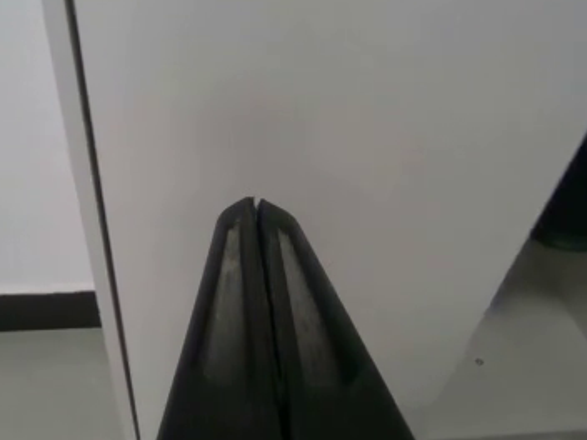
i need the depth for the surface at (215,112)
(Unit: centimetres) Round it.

roughly 23cm

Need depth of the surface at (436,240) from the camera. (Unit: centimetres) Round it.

roughly 31cm

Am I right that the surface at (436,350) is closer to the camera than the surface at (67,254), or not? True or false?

true

